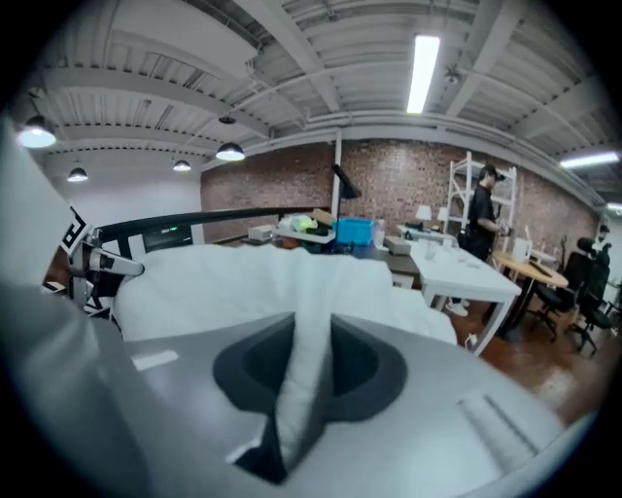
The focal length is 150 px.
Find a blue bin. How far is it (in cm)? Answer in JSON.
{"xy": [355, 231], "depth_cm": 103.5}
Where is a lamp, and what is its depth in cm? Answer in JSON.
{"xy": [229, 151], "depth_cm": 208.6}
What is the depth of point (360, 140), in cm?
245.8
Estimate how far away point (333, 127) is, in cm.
245.0
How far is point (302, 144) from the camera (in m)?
2.96
